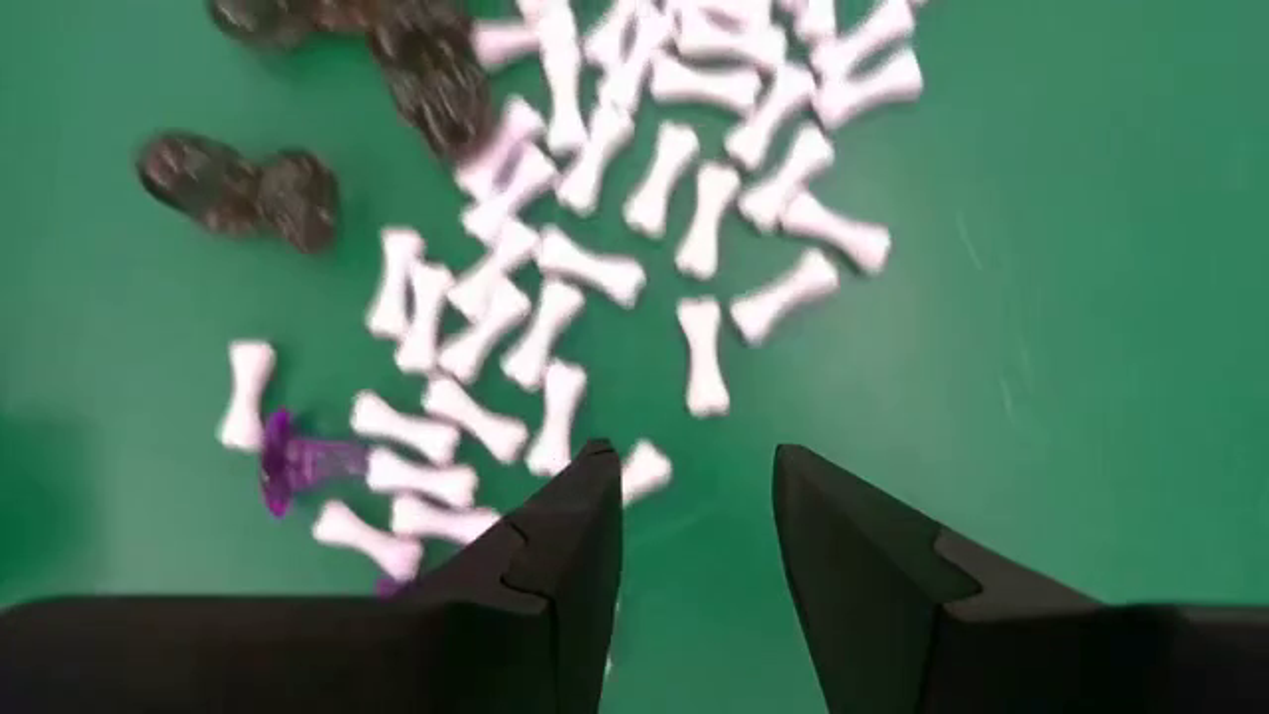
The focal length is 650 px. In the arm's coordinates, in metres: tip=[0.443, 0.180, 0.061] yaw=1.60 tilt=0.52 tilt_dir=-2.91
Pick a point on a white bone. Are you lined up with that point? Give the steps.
White bone: pixel (641, 473)
Where the gripper would land: (701, 466)
Offset right in the image ≈ -0.014 m
Offset up in the image ≈ -0.002 m
Image right, in the arm's axes = (cos(yaw), sin(yaw)) = (cos(1.60), sin(1.60)) = (-0.029, 1.000)
Image up, in the arm's axes = (-sin(yaw), cos(yaw)) = (-1.000, -0.029)
Move = offset right * image right + offset up * image up = -0.014 * (-0.029, 1.000) + (-0.002) * (-1.000, -0.029) = (0.002, -0.014) m
New position = tip + move = (0.443, 0.180) + (0.002, -0.014) = (0.445, 0.166) m
Distance to move = sqrt(0.002^2 + (-0.014)^2) = 0.014 m
Lined up (within 0.02 m)? 0.014 < 0.02, so yes
